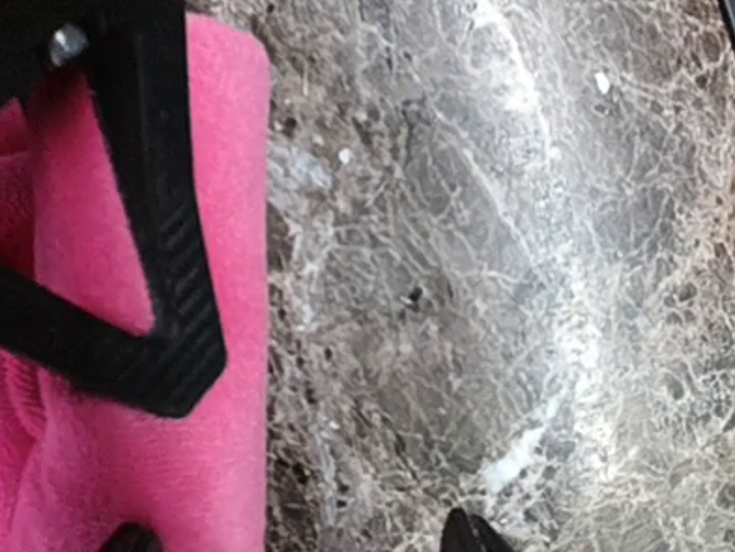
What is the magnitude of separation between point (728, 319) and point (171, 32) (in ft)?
0.465

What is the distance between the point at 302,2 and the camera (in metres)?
0.136

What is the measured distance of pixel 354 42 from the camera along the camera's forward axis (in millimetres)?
138

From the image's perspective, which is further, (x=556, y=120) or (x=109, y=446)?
(x=556, y=120)

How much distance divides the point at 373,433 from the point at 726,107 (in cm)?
11.8

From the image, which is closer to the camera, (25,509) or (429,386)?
(25,509)

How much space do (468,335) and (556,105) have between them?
2.20 inches

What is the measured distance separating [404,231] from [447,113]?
0.092 feet

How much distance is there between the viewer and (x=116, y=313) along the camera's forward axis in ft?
0.317

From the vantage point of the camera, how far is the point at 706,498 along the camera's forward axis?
148mm

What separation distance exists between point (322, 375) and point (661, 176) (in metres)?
0.092

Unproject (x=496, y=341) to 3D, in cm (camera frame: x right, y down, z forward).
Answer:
(2.9, 1.5, 14.3)

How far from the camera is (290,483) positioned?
0.143m

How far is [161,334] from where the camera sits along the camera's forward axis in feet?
0.319

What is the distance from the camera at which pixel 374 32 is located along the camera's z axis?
138 mm

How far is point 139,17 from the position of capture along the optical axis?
78 mm

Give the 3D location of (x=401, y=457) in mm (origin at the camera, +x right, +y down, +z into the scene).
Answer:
(8, 41, 144)

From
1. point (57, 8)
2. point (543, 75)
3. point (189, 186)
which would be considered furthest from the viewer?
point (543, 75)

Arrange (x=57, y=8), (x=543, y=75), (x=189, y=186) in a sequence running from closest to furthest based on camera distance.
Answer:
(x=57, y=8) → (x=189, y=186) → (x=543, y=75)

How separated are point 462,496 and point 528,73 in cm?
9.8

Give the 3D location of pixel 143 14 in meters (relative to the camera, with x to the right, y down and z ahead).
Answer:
(-0.030, -0.036, 0.078)

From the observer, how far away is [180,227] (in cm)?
9.6

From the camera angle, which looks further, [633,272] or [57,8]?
[633,272]
